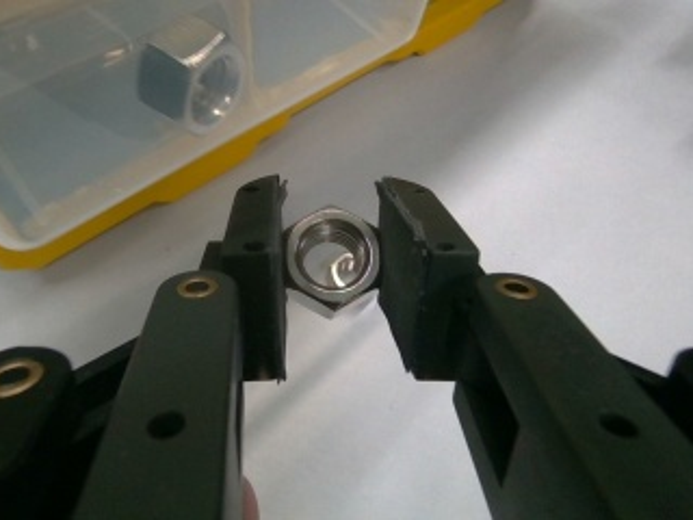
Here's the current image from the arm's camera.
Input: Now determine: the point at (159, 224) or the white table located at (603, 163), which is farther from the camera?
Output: The white table located at (603, 163)
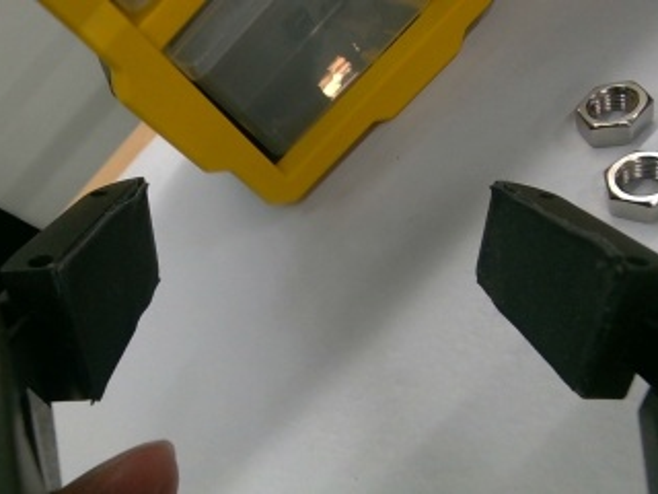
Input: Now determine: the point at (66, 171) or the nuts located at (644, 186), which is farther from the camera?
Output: The point at (66, 171)
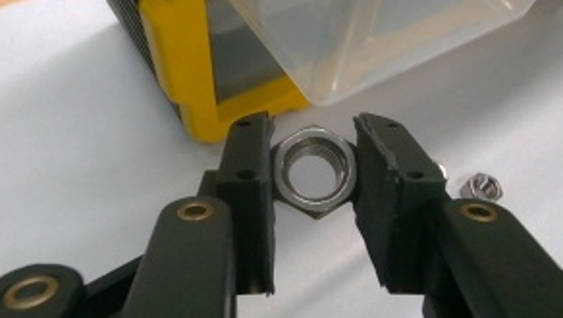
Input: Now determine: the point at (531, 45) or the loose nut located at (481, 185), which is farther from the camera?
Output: The point at (531, 45)
